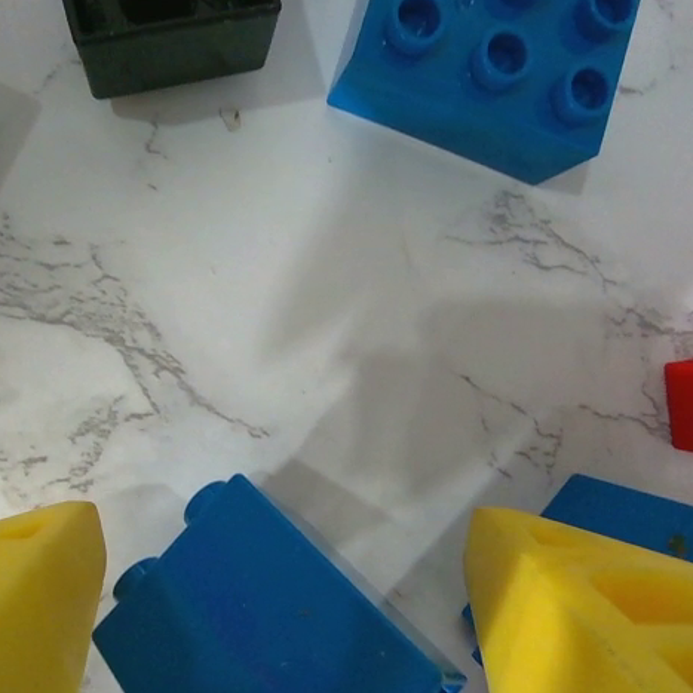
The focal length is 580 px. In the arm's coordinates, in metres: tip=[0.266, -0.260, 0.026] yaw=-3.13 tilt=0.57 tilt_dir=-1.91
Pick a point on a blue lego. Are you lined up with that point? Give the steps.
Blue lego: pixel (266, 629)
Where the gripper would land: (284, 533)
Error right in the image ≈ -0.004 m
Error up in the image ≈ -0.012 m
Image right, in the arm's axes = (cos(yaw), sin(yaw)) = (cos(-3.13), sin(-3.13)) = (-1.000, -0.012)
Image up, in the arm's axes = (-sin(yaw), cos(yaw)) = (0.012, -1.000)
Move = error right × image right + error up × image up = -0.004 × (-1.000, -0.012) + (-0.012) × (0.012, -1.000) = (0.004, 0.012) m
Goal = tip + move = (0.266, -0.260) + (0.004, 0.012) = (0.270, -0.248) m
Length of the move = √(0.004² + 0.012²) = 0.013 m
Lined up (within 0.02 m)? 0.013 < 0.02, so yes
